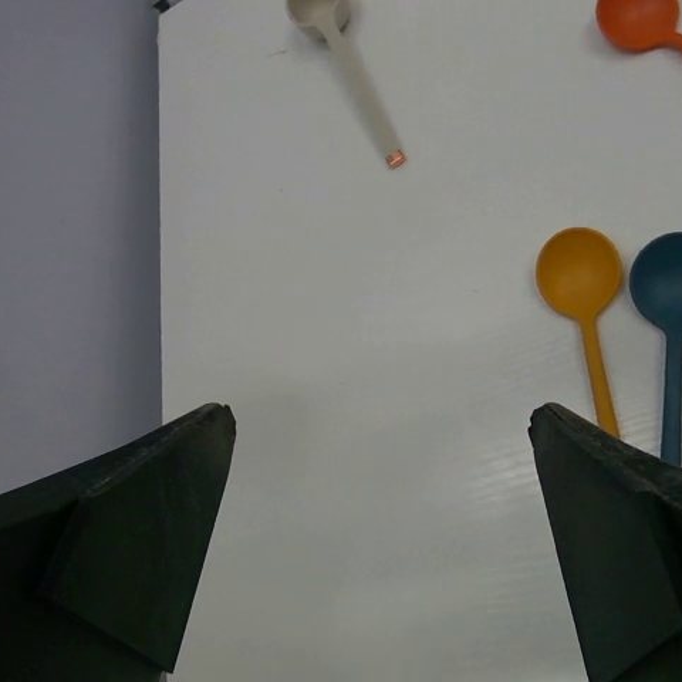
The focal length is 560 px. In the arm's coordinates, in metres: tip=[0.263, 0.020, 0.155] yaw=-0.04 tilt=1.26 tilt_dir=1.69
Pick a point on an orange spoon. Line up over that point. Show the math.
Orange spoon: at (634, 24)
Where the gripper would land: (517, 469)
Gap right in the image: about 0.088 m
Gap up in the image: about 0.236 m
Image right, in the arm's axes = (cos(yaw), sin(yaw)) = (cos(-0.04), sin(-0.04)) = (0.999, -0.040)
Image up, in the arm's axes = (-sin(yaw), cos(yaw)) = (0.040, 0.999)
Move = gap right * image right + gap up * image up = 0.088 * (0.999, -0.040) + 0.236 * (0.040, 0.999) = (0.097, 0.232) m
New position = tip + move = (0.263, 0.020) + (0.097, 0.232) = (0.360, 0.252) m
Distance to move = sqrt(0.097^2 + 0.232^2) = 0.251 m
Already lined up (within 0.02 m)? 0.251 >= 0.02, so no
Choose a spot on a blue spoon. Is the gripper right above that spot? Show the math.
Blue spoon: at (678, 276)
Where the gripper would land: (517, 469)
Gap right in the image: about 0.086 m
Gap up in the image: about 0.083 m
Image right, in the arm's axes = (cos(yaw), sin(yaw)) = (cos(-0.04), sin(-0.04)) = (0.999, -0.040)
Image up, in the arm's axes = (-sin(yaw), cos(yaw)) = (0.040, 0.999)
Move = gap right * image right + gap up * image up = 0.086 * (0.999, -0.040) + 0.083 * (0.040, 0.999) = (0.089, 0.079) m
New position = tip + move = (0.263, 0.020) + (0.089, 0.079) = (0.352, 0.099) m
Distance to move = sqrt(0.089^2 + 0.079^2) = 0.119 m
Lined up (within 0.02 m)? 0.119 >= 0.02, so no
